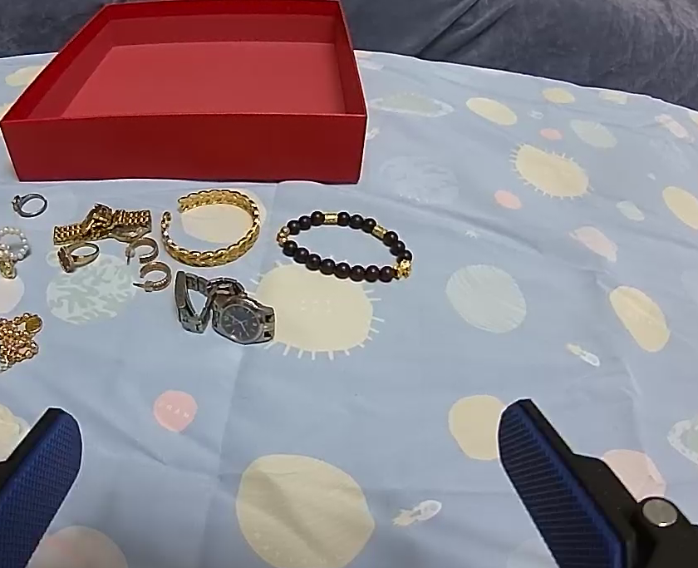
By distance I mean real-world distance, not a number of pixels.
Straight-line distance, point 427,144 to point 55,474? Somewhere around 0.336 metres.
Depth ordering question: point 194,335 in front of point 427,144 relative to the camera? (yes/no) yes
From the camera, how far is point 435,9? It's 0.830 metres away.
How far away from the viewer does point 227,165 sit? It's 0.307 metres away.
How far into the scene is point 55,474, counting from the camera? Estimated at 0.088 metres.
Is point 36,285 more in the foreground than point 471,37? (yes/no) yes
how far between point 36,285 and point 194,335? Roughly 0.098 metres in a straight line.
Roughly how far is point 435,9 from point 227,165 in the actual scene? It's about 0.715 metres.
